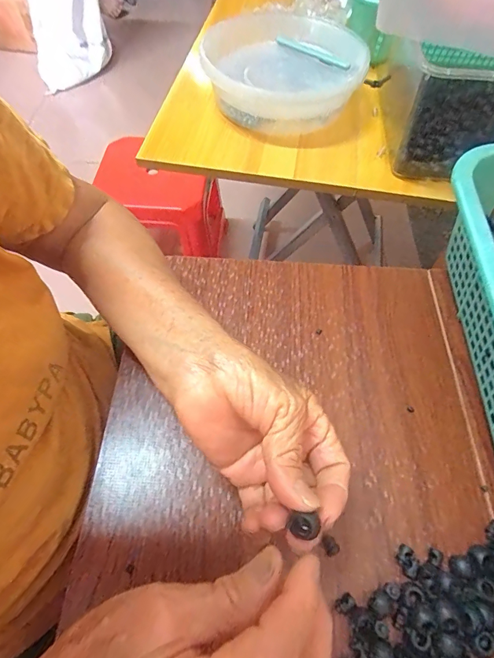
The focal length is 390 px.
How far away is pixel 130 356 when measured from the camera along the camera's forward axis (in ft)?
1.110

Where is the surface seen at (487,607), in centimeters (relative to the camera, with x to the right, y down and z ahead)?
(14.7, 17.1, 24.0)

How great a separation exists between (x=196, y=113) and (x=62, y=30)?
137.5 centimetres

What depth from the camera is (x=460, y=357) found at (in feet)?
1.122

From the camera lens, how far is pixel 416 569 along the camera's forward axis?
0.252m

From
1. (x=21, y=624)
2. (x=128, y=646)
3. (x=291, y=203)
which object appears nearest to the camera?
(x=128, y=646)

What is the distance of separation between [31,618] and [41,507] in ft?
0.305

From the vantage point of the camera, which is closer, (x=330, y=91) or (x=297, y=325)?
(x=297, y=325)

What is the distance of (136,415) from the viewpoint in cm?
30.9

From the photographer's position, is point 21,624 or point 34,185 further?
point 21,624

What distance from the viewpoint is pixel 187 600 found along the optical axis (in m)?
0.164

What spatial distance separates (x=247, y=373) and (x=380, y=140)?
484mm

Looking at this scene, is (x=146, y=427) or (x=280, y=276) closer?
(x=146, y=427)

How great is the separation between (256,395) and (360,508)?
0.138 meters

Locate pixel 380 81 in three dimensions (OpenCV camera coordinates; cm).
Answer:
(21.5, -39.8, 62.8)

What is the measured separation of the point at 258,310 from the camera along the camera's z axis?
368 mm

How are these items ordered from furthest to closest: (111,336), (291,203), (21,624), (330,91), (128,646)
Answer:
(291,203), (330,91), (111,336), (21,624), (128,646)

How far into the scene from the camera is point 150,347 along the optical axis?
0.816 ft

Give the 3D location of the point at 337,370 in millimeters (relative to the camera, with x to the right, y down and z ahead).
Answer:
(77, 36, 335)

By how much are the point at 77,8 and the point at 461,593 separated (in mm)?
1914

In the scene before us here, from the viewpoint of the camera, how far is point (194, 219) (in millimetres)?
862

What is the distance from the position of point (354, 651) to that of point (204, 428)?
0.529 feet

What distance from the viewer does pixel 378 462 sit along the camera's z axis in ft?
0.983
